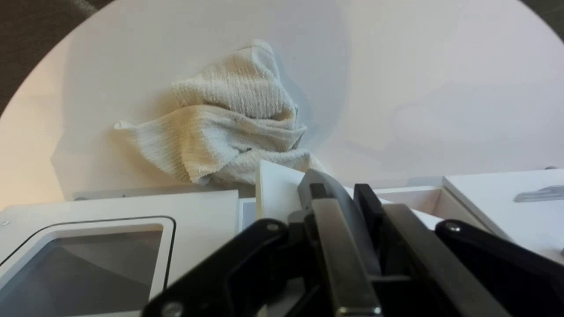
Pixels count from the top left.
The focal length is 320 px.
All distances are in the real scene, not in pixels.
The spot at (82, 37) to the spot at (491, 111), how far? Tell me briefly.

Around 49.7 centimetres, point to point.

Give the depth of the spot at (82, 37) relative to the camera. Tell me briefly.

The depth is 34.3 centimetres.

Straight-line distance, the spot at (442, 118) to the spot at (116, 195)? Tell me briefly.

About 43.7 centimetres.

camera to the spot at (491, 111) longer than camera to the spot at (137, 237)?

Yes

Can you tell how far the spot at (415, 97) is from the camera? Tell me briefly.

Its depth is about 40.6 centimetres.

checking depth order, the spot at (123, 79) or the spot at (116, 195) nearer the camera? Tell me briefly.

The spot at (123, 79), I think.

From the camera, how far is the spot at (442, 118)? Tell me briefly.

42.2 centimetres.

